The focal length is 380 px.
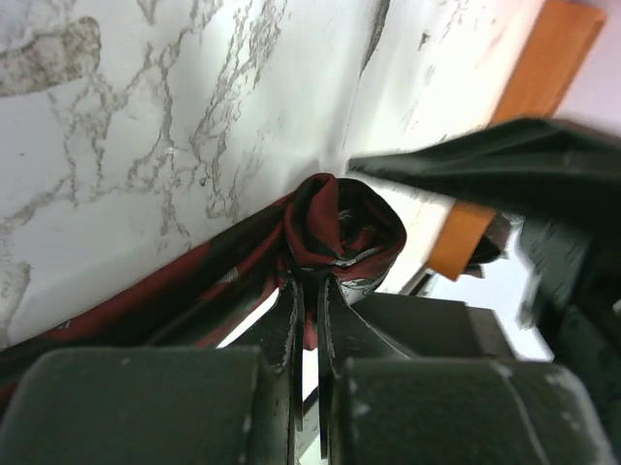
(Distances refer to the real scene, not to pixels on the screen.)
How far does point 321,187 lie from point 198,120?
0.215 ft

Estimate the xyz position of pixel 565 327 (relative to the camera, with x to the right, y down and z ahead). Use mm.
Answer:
(93, 35, 140)

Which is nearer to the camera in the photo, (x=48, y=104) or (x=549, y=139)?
(x=48, y=104)

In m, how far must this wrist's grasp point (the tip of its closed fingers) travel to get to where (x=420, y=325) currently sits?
0.058

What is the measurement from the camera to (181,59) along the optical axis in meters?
0.084

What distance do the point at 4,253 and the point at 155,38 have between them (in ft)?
0.170

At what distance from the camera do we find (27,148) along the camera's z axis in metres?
0.068

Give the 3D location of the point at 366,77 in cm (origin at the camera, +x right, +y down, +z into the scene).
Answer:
(2.0, -6.4, 15.4)

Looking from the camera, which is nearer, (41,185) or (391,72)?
(41,185)

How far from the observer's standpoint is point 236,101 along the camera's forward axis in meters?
0.103

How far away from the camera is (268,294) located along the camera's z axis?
15.1 cm

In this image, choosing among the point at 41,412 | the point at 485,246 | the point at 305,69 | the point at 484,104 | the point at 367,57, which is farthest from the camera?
the point at 485,246

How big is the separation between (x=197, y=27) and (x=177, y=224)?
5.1 centimetres

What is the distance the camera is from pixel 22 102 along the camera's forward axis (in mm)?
64

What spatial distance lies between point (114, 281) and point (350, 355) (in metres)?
0.065

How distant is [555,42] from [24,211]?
0.457 metres

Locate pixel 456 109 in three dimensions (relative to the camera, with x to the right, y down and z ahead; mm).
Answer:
(108, -95, 290)

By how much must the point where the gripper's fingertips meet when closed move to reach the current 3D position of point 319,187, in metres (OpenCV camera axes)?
(0.003, -0.037, 0.003)

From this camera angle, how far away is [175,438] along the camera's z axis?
0.030 meters

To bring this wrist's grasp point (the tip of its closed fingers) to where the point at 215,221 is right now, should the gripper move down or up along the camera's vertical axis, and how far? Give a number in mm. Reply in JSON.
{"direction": "up", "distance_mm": 23}

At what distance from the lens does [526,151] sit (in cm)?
13.5

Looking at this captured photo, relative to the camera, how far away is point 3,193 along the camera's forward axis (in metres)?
0.068

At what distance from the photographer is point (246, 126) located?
0.366 feet

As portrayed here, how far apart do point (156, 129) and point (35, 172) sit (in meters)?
0.026

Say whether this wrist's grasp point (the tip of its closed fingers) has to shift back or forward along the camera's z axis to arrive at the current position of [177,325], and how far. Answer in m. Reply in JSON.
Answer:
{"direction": "back", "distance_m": 0.036}

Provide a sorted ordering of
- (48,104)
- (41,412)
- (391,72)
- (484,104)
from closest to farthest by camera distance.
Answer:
(41,412)
(48,104)
(391,72)
(484,104)

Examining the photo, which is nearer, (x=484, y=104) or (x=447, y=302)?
(x=447, y=302)
